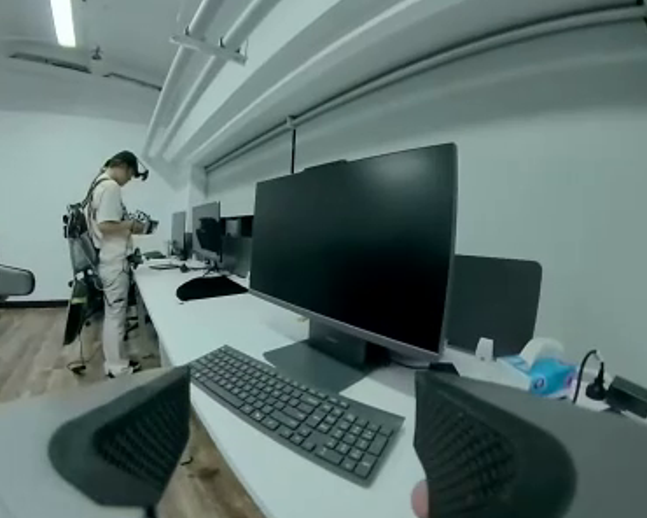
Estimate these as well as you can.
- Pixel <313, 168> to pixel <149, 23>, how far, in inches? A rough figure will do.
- Roughly 131 inches.
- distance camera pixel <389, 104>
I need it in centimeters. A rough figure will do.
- Roughly 107 centimeters.
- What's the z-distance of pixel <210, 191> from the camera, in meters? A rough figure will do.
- Roughly 2.84 meters.
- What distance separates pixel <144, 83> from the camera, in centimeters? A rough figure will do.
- Roughly 294 centimeters.
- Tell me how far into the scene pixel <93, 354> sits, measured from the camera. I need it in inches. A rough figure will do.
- Roughly 67 inches.
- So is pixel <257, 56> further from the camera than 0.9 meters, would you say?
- Yes.
